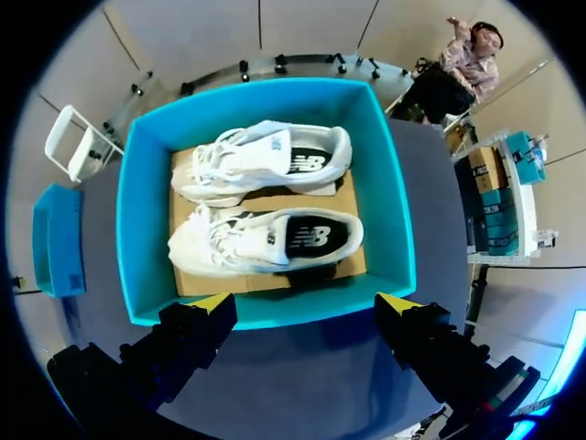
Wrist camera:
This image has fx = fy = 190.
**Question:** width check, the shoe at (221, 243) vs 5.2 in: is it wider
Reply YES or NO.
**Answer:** NO

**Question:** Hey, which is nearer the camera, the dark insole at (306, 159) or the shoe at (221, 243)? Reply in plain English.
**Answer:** The shoe, by the look of it.

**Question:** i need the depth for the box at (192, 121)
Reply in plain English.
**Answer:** 9.4 in or so.

